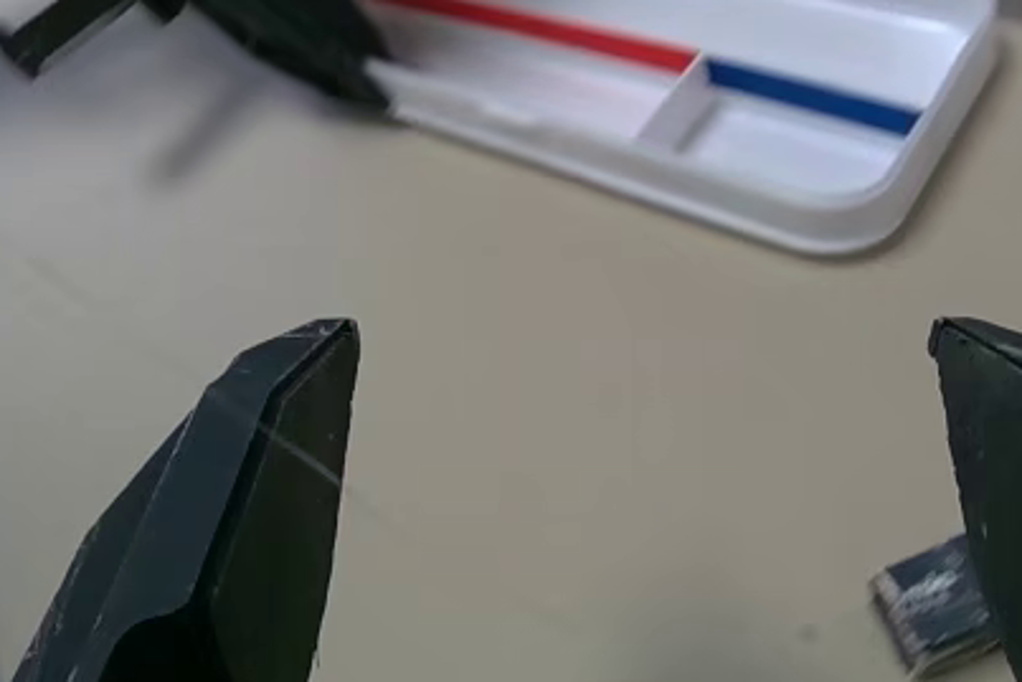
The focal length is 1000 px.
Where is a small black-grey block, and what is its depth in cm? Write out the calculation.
Pixel: (939, 602)
Endpoints: (914, 556), (959, 663)
Size in the image = sqrt((959 - 914)**2 + (663 - 556)**2) = 116 px
True size ~ 1.9 cm
Distance from the camera = focal length * true size / size in the image = 1000 * 1.9 / 116 = 16.4 cm
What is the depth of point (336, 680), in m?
0.19
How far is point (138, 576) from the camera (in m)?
0.08
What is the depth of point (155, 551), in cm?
8.0
